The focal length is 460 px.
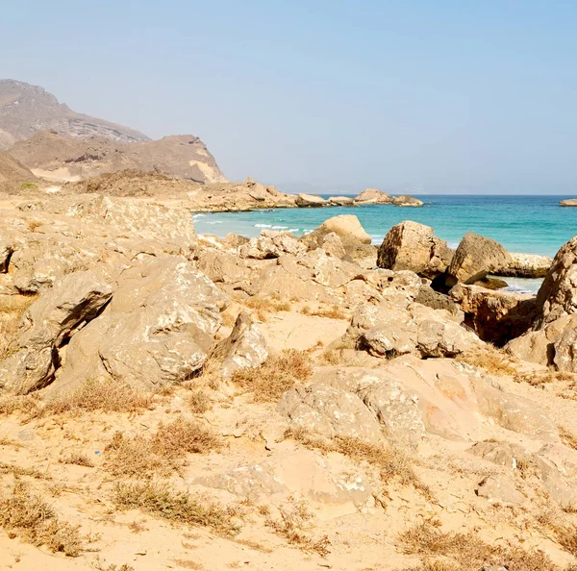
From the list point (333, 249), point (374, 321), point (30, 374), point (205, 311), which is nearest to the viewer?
point (30, 374)

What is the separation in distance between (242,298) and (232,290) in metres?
0.86

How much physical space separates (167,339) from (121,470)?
9.27 ft

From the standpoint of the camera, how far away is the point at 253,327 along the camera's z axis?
363 inches

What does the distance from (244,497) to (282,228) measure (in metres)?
45.4

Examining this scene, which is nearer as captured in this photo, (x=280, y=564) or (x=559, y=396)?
(x=280, y=564)

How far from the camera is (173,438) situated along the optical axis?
612 cm

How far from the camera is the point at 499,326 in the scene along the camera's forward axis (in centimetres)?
1571

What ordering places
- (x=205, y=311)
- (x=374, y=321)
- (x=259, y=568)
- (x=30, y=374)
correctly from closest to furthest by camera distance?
(x=259, y=568) → (x=30, y=374) → (x=205, y=311) → (x=374, y=321)

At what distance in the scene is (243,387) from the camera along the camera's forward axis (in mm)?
8000

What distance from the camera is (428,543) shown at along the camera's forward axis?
4.74 m

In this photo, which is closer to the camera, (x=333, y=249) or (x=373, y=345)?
(x=373, y=345)

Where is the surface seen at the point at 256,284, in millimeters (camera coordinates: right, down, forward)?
(-1098, -49, 15820)

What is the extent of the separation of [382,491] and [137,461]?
9.66 ft

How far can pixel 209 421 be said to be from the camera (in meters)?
6.94

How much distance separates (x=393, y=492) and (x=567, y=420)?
4501 mm

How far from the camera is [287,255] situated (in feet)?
59.8

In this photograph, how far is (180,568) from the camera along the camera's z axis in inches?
148

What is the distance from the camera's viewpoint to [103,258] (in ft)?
36.4

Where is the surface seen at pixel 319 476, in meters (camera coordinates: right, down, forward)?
(0.37, 2.27, 5.52)

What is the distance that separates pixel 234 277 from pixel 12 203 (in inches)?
943

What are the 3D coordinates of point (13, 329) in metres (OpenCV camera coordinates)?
(-4.86, 0.77, 8.21)
